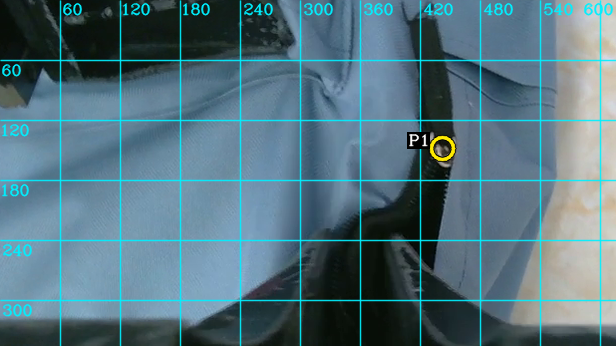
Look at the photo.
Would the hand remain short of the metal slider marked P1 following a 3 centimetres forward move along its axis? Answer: No.
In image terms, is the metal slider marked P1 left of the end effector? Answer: No.
